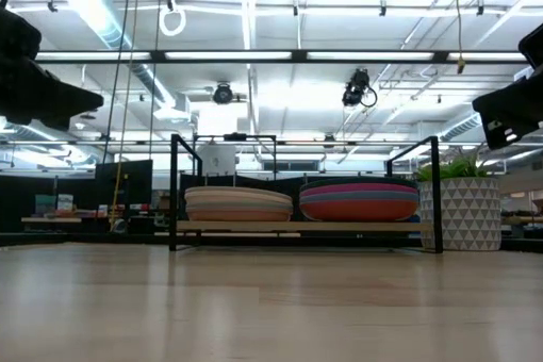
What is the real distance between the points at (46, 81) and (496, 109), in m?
0.458
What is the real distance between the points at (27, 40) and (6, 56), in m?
0.032
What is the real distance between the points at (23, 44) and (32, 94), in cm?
7.1
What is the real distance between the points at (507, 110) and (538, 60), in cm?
9.8
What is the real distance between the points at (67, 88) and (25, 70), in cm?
4.0
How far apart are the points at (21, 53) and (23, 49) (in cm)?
0.5
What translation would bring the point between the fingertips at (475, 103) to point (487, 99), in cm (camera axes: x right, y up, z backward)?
0.7, 0.2, 0.7
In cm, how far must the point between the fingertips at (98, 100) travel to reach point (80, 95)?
1.9
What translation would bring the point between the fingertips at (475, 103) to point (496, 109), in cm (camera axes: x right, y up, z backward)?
1.6, -0.7, 0.8
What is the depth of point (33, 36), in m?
0.400
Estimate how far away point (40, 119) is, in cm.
39.5
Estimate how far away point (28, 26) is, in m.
0.386
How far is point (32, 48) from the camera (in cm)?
40.6
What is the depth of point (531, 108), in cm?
32.8
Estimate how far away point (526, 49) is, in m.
0.382
